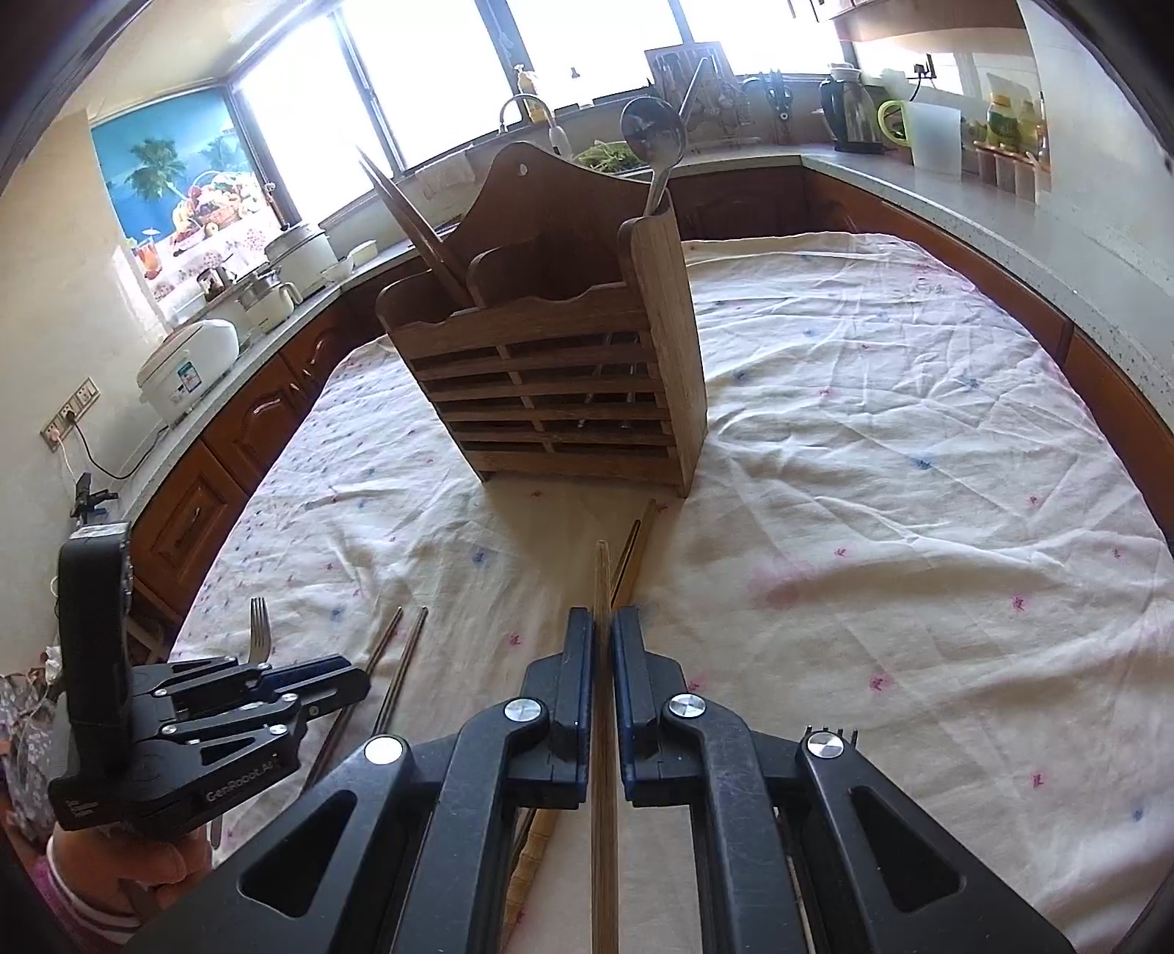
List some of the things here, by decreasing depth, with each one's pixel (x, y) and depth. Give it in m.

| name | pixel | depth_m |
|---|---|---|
| white rice cooker | [302, 252] | 1.260 |
| white cooking pot | [293, 235] | 1.227 |
| white cooking pot | [271, 307] | 1.124 |
| green leafy vegetable | [611, 158] | 1.087 |
| wooden utensil holder | [577, 352] | 0.190 |
| metal ladle | [653, 130] | 0.138 |

